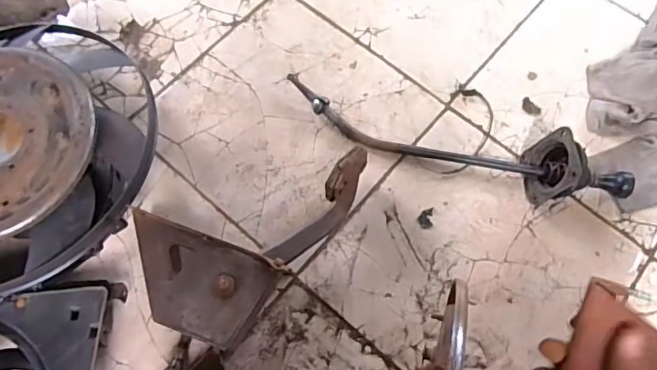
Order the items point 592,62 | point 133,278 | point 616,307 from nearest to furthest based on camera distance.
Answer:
point 616,307, point 133,278, point 592,62

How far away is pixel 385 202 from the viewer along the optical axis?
812 mm

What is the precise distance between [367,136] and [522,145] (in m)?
0.267

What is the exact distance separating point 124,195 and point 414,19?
0.599 m

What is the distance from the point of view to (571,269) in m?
0.780

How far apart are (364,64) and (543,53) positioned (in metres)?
0.332

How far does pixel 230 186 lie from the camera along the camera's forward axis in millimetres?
818

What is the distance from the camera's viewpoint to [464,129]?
2.837ft

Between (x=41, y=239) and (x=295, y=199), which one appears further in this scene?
(x=295, y=199)

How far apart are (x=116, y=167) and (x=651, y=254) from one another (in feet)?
2.766

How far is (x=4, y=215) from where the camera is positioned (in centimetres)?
67.2

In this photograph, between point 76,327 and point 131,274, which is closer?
point 76,327

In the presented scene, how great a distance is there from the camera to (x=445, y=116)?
875mm

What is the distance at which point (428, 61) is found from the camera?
2.966 feet

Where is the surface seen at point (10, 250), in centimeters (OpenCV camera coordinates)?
(-46.1, 9.5, 71.9)

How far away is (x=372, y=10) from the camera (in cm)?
93.7

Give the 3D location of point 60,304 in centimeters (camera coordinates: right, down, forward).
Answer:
(-38.4, 17.1, 71.0)

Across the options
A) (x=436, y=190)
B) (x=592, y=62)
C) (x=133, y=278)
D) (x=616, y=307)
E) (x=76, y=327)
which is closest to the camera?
(x=616, y=307)

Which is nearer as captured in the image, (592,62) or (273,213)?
(273,213)

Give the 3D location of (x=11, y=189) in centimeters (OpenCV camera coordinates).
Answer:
(-43.8, 0.6, 68.3)

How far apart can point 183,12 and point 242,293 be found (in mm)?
553

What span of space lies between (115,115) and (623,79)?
86.0 centimetres

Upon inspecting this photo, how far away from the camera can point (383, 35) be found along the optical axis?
921mm
